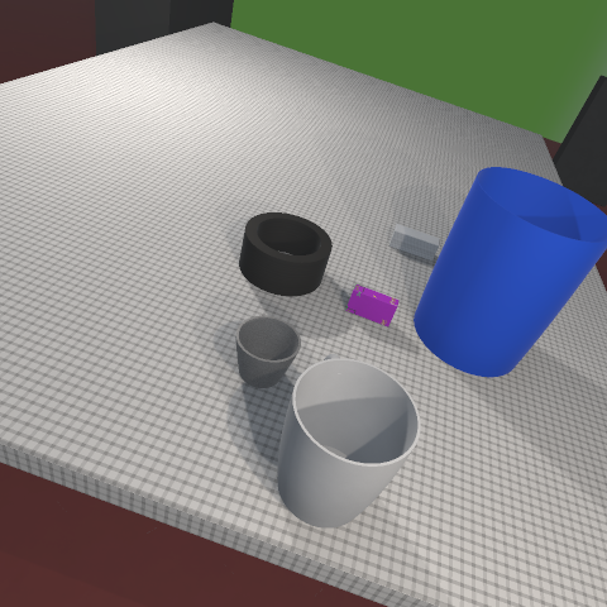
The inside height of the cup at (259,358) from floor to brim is 3.9 centimeters.
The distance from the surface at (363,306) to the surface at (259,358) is 17.8 centimeters.
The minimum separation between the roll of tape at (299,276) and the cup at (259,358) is 9.0 centimeters.
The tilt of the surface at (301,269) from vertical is 0 degrees.
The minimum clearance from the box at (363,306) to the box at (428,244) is 16.4 centimeters.
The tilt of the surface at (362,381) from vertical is 1 degree.
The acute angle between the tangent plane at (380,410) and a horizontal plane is 87 degrees.
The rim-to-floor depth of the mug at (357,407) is 9.5 centimeters.
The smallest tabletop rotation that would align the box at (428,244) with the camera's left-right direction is 15 degrees.
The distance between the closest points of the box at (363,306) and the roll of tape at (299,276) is 4.2 centimeters.
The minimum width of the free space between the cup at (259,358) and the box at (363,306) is 11.6 centimeters.
